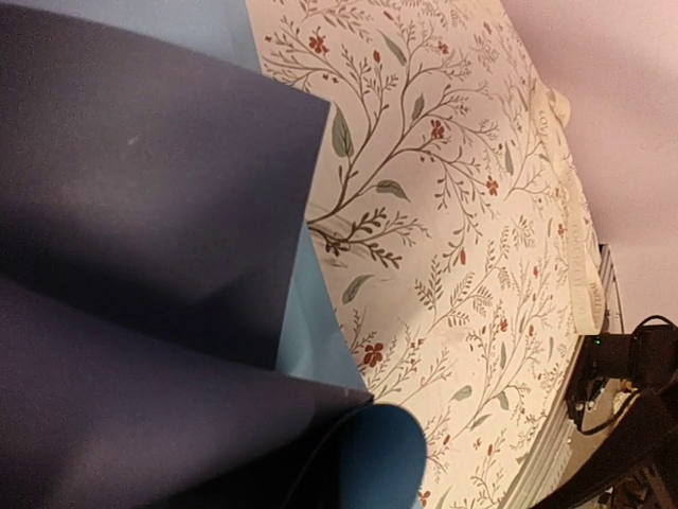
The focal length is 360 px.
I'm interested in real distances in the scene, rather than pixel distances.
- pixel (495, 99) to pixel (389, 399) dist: 29 cm.
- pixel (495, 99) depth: 31 cm.
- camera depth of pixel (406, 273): 21 cm.
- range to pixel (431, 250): 23 cm.
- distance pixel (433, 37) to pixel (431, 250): 19 cm.
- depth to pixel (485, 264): 26 cm.
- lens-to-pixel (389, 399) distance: 20 cm.
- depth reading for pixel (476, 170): 27 cm.
